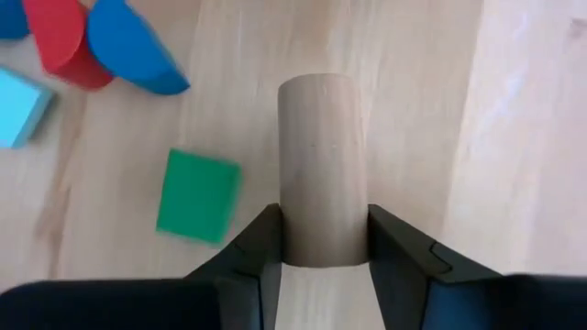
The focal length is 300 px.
1. Compute the depth of the blue half-round block @ column 129, row 50 in camera coordinates. (in centimeters) Just the number.
11.8
2. Let me know the length of the plain wood cylinder @ column 323, row 192. (in centimeters) Just the number.
6.0
3. Can I get the width of the green block @ column 203, row 179? (in centimeters) Just the number.
3.1
4. The red block @ column 56, row 16 is how far from the camera? (in centimeters) Just the number.
11.7
5. Would the plain wood cylinder @ column 323, row 192 make it through a 5 cm-wide passage? (Y/N)
Y.
6. Who is nearer to the camera, the plain wood cylinder @ column 323, row 192 or the green block @ column 203, row 179?
plain wood cylinder
